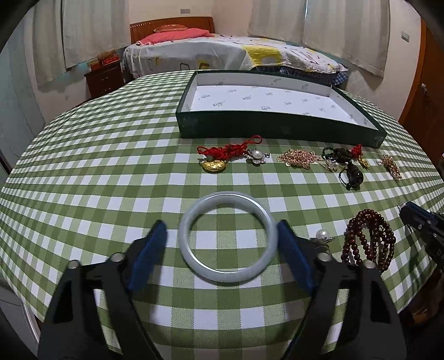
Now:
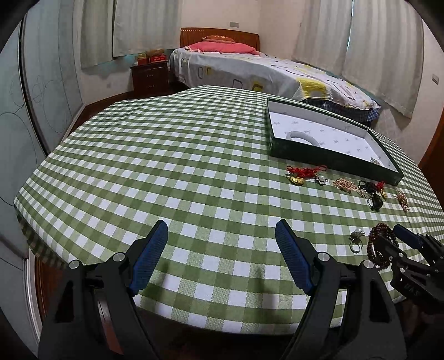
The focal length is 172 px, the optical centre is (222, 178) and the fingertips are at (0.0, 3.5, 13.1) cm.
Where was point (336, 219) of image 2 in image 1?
[282, 218]
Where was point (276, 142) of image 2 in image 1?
[182, 117]
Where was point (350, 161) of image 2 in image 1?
[303, 123]
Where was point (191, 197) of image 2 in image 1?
[81, 214]
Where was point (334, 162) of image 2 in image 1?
[280, 129]
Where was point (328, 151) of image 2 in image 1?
[262, 113]
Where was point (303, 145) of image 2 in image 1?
[221, 113]
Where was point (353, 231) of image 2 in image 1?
[314, 235]
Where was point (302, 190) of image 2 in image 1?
[221, 180]
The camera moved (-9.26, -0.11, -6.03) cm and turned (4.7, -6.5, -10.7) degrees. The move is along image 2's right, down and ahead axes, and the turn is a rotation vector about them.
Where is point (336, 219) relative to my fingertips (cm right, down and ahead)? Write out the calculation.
In image 1: (282, 218)
Lens distortion: too large to triangulate
Depth: about 18.0 cm
Right of the camera: about 14.7 cm
Down from the camera: about 5.3 cm
Offset = (right, down, depth) - fingertips = (14.7, 5.3, 18.0) - (0.0, 3.5, 13.1) = (14.7, 1.8, 4.9) cm
Between the fingers? no
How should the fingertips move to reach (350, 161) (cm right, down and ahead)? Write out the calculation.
In image 1: (303, 123)
Lens distortion: too large to triangulate
Depth: about 22.9 cm
Right of the camera: about 21.8 cm
Down from the camera: about -2.9 cm
Offset = (right, down, depth) - fingertips = (21.8, -2.9, 22.9) - (0.0, 3.5, 13.1) = (21.8, -6.4, 9.8) cm
Between the fingers? no
